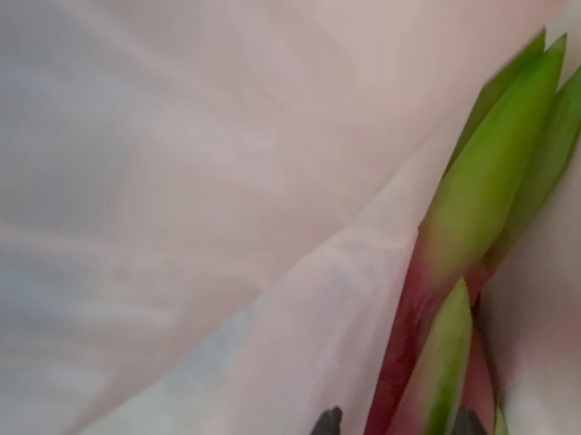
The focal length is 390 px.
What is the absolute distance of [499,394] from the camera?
0.424ft

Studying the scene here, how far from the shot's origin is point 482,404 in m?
0.120

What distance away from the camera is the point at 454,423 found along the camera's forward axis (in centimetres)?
8.7

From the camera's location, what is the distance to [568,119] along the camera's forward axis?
9.3cm

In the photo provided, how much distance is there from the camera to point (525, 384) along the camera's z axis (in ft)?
0.380

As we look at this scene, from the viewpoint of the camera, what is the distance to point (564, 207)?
0.330 feet

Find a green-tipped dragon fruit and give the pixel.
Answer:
(487, 164)

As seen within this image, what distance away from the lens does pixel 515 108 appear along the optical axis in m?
0.090
